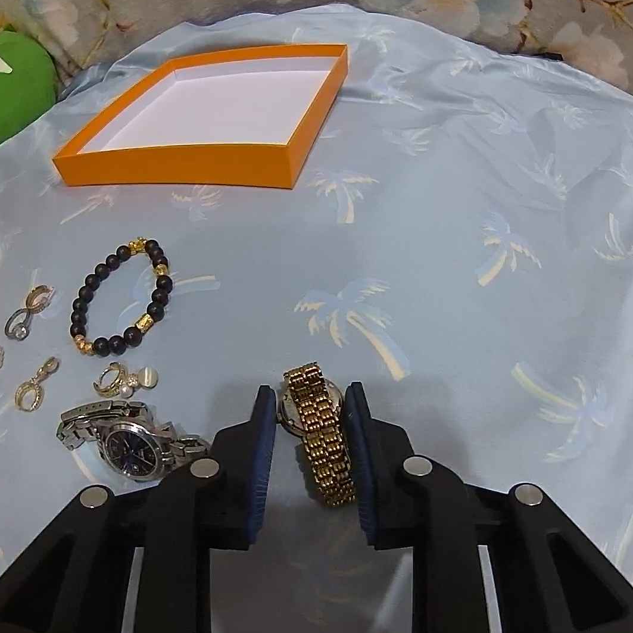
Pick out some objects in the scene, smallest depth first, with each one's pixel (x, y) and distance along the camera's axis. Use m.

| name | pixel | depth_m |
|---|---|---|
| silver wristwatch | [127, 437] | 0.106 |
| orange box | [253, 116] | 0.276 |

